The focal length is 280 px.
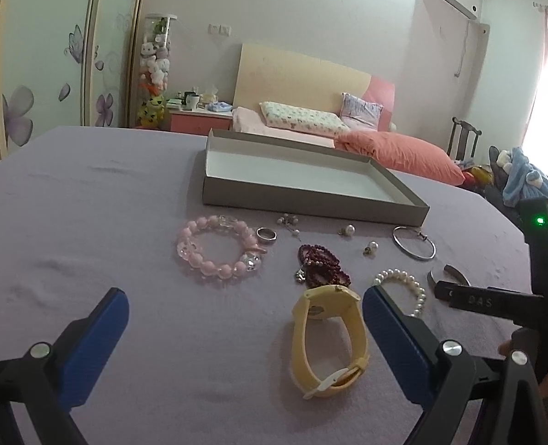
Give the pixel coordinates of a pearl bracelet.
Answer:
[405, 287]

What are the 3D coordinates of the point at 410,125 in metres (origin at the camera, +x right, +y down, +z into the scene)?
(1.474, -1.006, 2.628)

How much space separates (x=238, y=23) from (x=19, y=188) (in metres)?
2.228

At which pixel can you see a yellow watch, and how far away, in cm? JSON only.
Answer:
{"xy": [328, 339], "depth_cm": 19.7}

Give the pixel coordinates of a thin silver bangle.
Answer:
(413, 242)

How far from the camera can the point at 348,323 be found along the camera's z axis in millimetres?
196

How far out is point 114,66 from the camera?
1.470m

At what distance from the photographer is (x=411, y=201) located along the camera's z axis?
0.425 m

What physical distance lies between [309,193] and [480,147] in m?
3.148

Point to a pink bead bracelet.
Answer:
(218, 255)

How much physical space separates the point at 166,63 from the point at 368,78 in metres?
1.743

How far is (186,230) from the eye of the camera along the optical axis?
25.5cm

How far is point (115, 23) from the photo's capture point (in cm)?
126.3

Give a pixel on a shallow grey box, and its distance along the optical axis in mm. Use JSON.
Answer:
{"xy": [312, 206], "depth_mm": 341}

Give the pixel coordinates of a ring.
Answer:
(265, 235)

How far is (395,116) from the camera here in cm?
254.6

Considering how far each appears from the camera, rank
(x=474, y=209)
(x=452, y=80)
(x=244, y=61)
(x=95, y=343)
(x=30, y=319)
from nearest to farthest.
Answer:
(x=95, y=343) → (x=30, y=319) → (x=474, y=209) → (x=244, y=61) → (x=452, y=80)

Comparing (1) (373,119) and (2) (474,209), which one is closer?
(2) (474,209)

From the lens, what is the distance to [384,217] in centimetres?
37.1

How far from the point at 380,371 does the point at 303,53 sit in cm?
245.0

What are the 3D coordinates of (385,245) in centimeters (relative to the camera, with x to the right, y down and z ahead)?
(13.9, 2.9, 33.2)

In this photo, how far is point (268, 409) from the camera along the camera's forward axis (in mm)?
141

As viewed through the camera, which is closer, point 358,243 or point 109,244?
point 109,244
